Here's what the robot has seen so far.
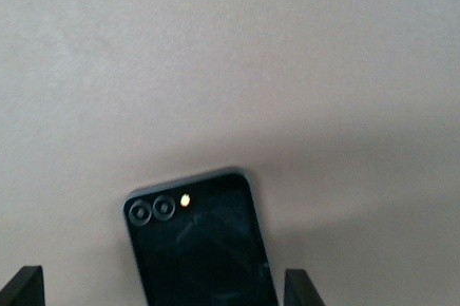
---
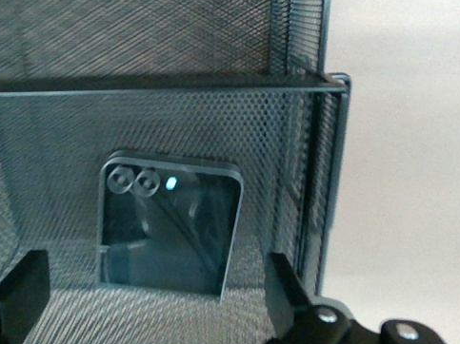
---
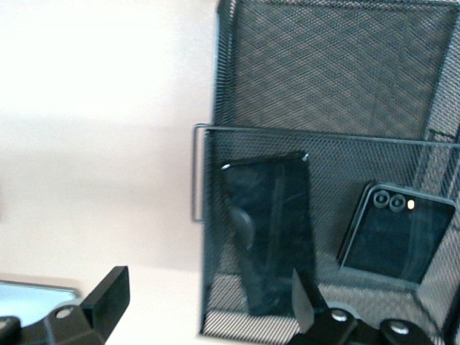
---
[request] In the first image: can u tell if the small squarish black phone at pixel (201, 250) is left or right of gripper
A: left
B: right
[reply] B
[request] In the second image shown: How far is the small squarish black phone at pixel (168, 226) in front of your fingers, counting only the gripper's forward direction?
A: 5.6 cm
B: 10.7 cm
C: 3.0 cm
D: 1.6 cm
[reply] C
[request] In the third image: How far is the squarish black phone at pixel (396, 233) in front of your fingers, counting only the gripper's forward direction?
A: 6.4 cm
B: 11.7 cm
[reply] A
